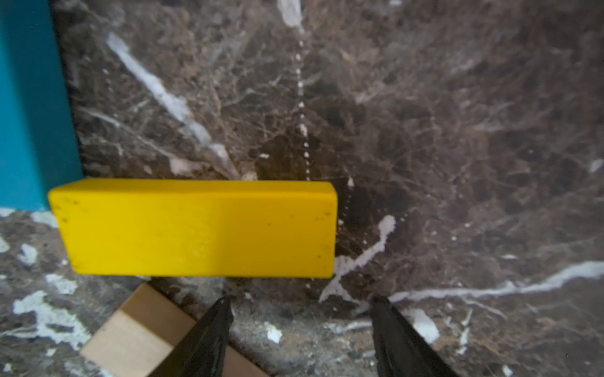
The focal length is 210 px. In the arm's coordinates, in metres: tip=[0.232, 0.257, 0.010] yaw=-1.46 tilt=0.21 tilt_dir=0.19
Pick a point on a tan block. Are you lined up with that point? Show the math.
Tan block: at (131, 333)
Going straight down, the gripper lands at: (301, 307)
Error right in the image ≈ -0.065 m
Error up in the image ≈ 0.002 m
Image right, in the arm's axes = (cos(yaw), sin(yaw)) = (cos(-1.46), sin(-1.46)) = (0.111, -0.994)
Image up, in the arm's axes = (-sin(yaw), cos(yaw)) = (0.994, 0.111)
Move = error right * image right + error up * image up = -0.065 * (0.111, -0.994) + 0.002 * (0.994, 0.111) = (-0.005, 0.065) m
Goal = tip + move = (0.232, 0.257) + (-0.005, 0.065) = (0.227, 0.322) m
Length of the move = sqrt((-0.005)^2 + 0.065^2) = 0.065 m
Lined up (within 0.02 m)? 0.065 >= 0.02, so no
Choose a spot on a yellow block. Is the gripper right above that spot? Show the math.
Yellow block: at (196, 228)
Going straight down, the gripper lands at: (301, 307)
Error right in the image ≈ -0.033 m
Error up in the image ≈ 0.045 m
Image right, in the arm's axes = (cos(yaw), sin(yaw)) = (cos(-1.46), sin(-1.46)) = (0.111, -0.994)
Image up, in the arm's axes = (-sin(yaw), cos(yaw)) = (0.994, 0.111)
Move = error right * image right + error up * image up = -0.033 * (0.111, -0.994) + 0.045 * (0.994, 0.111) = (0.041, 0.038) m
Goal = tip + move = (0.232, 0.257) + (0.041, 0.038) = (0.273, 0.295) m
Length of the move = sqrt(0.041^2 + 0.038^2) = 0.056 m
Lined up (within 0.02 m)? 0.056 >= 0.02, so no
